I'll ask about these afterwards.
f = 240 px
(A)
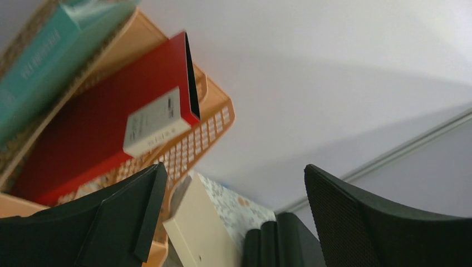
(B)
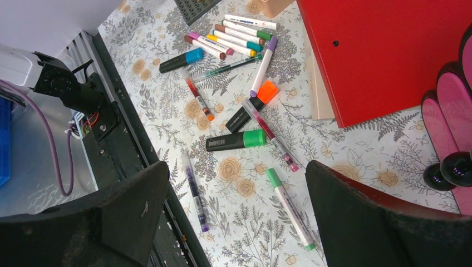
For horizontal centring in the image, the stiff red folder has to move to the left.
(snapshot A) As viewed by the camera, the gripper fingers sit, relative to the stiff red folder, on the right.
